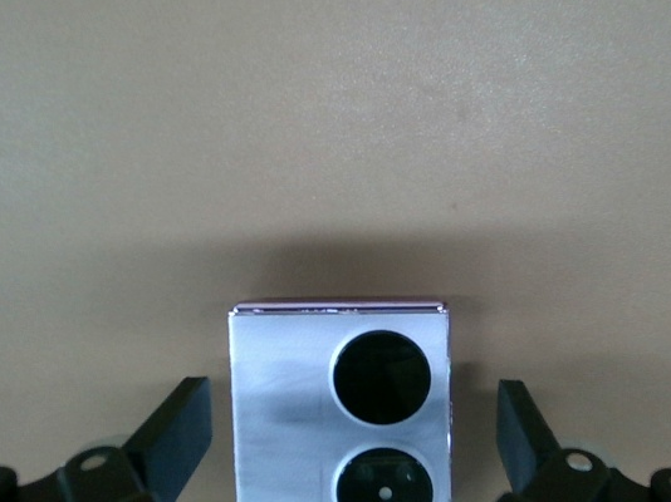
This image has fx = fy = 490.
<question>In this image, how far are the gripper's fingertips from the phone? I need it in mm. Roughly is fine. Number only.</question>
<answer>7</answer>
